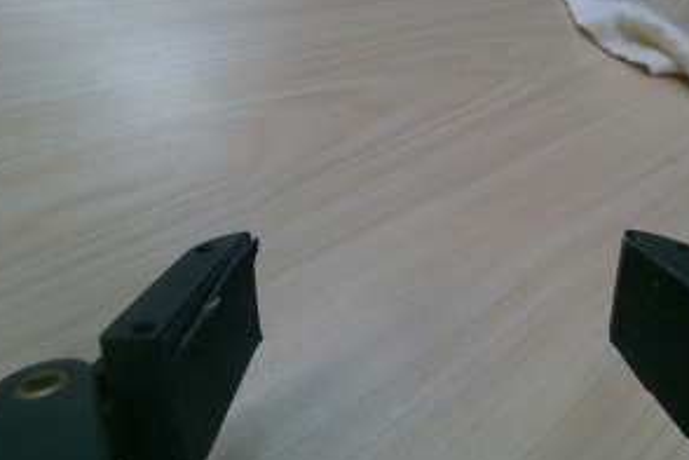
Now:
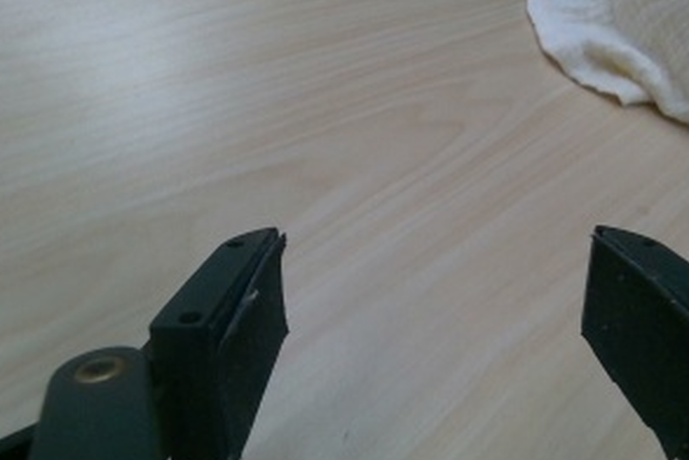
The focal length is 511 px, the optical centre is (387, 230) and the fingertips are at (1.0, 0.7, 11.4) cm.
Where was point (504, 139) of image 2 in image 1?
[541, 93]
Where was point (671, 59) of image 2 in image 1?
out of view
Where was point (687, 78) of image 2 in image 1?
out of view
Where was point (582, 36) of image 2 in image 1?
[614, 10]
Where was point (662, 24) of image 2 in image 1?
out of view
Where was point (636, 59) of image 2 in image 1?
[666, 30]
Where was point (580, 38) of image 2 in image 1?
[612, 12]
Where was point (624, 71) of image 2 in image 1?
[654, 43]
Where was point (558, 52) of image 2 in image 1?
[591, 25]
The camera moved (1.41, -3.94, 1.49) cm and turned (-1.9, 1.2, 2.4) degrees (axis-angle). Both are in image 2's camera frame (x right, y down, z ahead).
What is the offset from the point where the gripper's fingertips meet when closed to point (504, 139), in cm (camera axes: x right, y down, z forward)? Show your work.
Match in image 1: (541, 93)
Lens distortion: small
With the camera's turn undone = (541, 93) rotated by (1.9, -1.2, -2.4) degrees = (525, 69)
Disparity in y = 69 - 139 = -70 px
Pixels from centre = 69 - 230 = -161 px
Depth = (focal length * move down - pixels from centre * move ahead) / disparity = (511 * (-3.94) - (-161) * 1.49) / (-70) = (-2013.34 - (-239.89)) / (-70) = -1773.45 / (-70) = 25.3 cm
Right of the camera = (x - centre x) * depth / focal length = (504 - 387) * 25.3 / 511 = 5.8 cm
Down from the camera = (y - centre y) * depth / focal length = (139 - 230) * 25.3 / 511 = -4.5 cm
From the fingertips = (right, down, depth) - fingertips = (5.8, -4.5, 25.3) - (1.0, 0.7, 11.4) = (4.8, -5.2, 13.9) cm
Would closing now pinch that exact spot? no
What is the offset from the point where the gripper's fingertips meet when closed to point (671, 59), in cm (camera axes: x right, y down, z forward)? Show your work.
Match in image 1: out of view, so can't triangulate
Depth by eye ≈ 28.6 cm
Right of the camera ≈ 16.1 cm
Down from the camera ≈ -9.6 cm
From the fingertips = (right, down, depth) - fingertips = (16.1, -9.6, 28.6) - (1.0, 0.7, 11.4) = (15.1, -10.3, 17.2) cm
Would closing now pinch that exact spot? no
